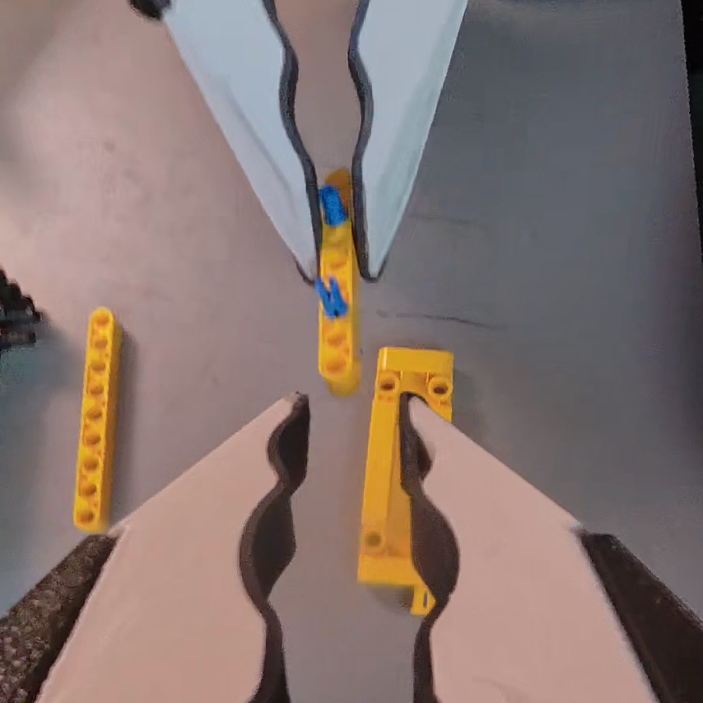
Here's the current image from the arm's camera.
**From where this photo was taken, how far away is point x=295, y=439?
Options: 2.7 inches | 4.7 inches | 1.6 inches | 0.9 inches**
4.7 inches

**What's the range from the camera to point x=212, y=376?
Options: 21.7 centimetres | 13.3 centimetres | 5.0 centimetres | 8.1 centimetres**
21.7 centimetres

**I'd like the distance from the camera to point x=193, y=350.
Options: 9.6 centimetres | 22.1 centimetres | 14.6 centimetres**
22.1 centimetres

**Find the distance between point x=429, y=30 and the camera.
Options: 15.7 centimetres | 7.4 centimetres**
15.7 centimetres

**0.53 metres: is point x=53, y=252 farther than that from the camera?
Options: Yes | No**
No

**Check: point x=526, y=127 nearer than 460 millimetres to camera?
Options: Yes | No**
Yes

